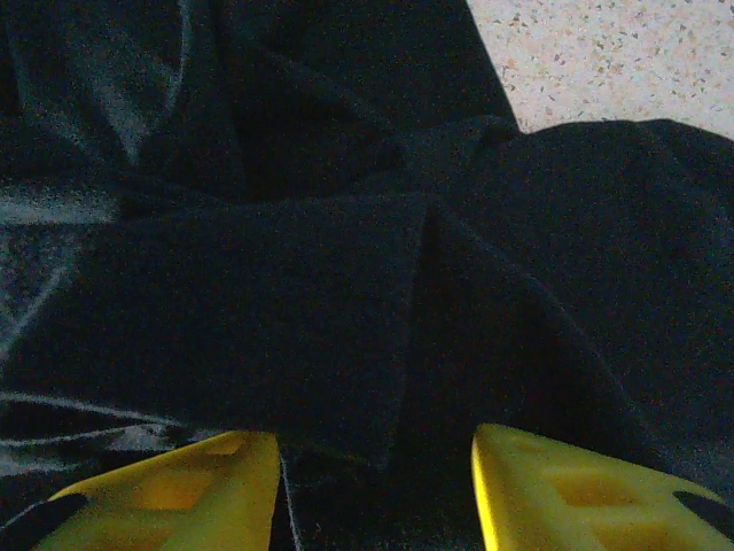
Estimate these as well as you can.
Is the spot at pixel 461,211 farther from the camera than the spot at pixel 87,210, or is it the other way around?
the spot at pixel 461,211
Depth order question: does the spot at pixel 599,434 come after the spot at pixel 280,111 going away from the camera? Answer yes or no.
no
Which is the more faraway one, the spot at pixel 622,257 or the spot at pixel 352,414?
the spot at pixel 622,257
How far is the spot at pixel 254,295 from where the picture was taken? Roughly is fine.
7 cm
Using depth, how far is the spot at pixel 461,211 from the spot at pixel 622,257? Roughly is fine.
5 cm
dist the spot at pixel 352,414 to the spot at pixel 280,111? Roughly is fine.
10 cm
